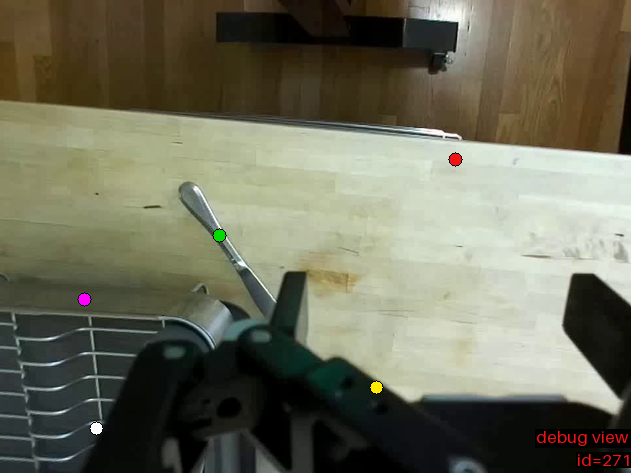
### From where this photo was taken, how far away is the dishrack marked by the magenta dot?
0.505 m

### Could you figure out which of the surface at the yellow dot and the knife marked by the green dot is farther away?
The knife marked by the green dot

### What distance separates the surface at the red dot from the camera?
0.512 m

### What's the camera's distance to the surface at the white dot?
0.589 m

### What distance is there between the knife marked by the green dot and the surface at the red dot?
0.280 m

